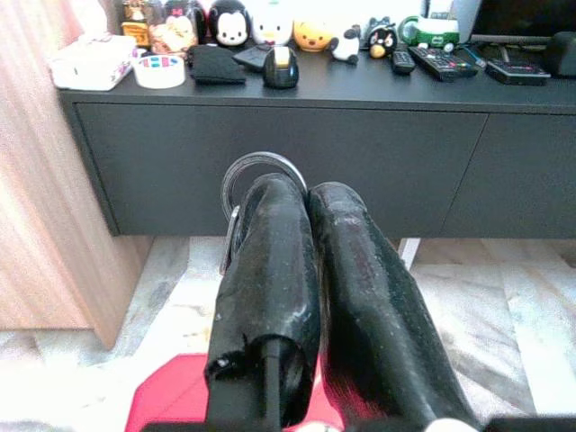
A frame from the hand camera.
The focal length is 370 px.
Input: How far is the surface at (x=103, y=410) from the surface at (x=42, y=187)? Answer in a sentence.
Output: The actual distance between the surface at (x=103, y=410) and the surface at (x=42, y=187) is close to 47.2 cm.
Input: what depth is the surface at (x=71, y=278) at
Answer in a sentence.
Output: Judging by eye, the surface at (x=71, y=278) is 67.1 cm from the camera.
Input: What's the camera-distance offset of the surface at (x=450, y=182) beyond the surface at (x=73, y=116)? Answer in a sentence.
Output: Subtracting the depth of the surface at (x=73, y=116) from that of the surface at (x=450, y=182) gives 12.2 cm.
Input: How far is the surface at (x=73, y=116) located from the surface at (x=450, y=182)? Answer in a sentence.
Output: The real-world distance between the surface at (x=73, y=116) and the surface at (x=450, y=182) is approximately 73.9 cm.
Input: What's the camera depth reading for the surface at (x=42, y=187)? Answer in a sentence.
Output: In this image, the depth of the surface at (x=42, y=187) is roughly 58.3 cm.
Input: Distance of the surface at (x=76, y=400) from the lens? Answer in a sentence.
Output: In this image, the depth of the surface at (x=76, y=400) is roughly 74.7 cm.
Input: Estimate how far from the lens the surface at (x=445, y=83) is. Answer in a sentence.
Output: The surface at (x=445, y=83) lies at roughly 73.1 cm from the camera.
Input: How much distance separates the camera from the surface at (x=103, y=410)? Answer in a sentence.
Output: The image puts the surface at (x=103, y=410) at a depth of 73.4 cm.
